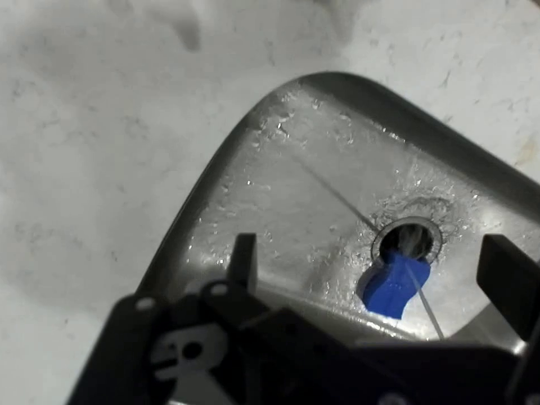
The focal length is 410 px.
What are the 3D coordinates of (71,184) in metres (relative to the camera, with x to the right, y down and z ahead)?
(-0.144, -0.013, 0.308)

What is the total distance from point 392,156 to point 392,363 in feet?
1.617

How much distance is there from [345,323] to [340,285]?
7.3 cm

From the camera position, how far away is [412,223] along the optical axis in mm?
632

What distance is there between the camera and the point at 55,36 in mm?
261

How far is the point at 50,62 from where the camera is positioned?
0.268m

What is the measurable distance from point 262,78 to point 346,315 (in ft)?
1.738

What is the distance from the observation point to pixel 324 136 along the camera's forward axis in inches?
20.64

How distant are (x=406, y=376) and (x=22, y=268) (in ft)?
1.125

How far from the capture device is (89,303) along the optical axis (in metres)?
0.363

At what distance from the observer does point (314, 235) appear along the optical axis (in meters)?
0.625

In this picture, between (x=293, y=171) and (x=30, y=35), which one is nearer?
(x=30, y=35)

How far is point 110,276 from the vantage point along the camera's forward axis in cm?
35.1

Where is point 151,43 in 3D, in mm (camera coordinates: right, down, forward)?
(-75, -101, 266)

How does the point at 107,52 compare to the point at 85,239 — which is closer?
the point at 107,52

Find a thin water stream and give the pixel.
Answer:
[426, 303]

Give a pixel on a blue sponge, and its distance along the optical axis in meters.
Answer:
(395, 287), 0.671 meters

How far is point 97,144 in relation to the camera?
0.295 m

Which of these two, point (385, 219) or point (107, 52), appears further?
point (385, 219)
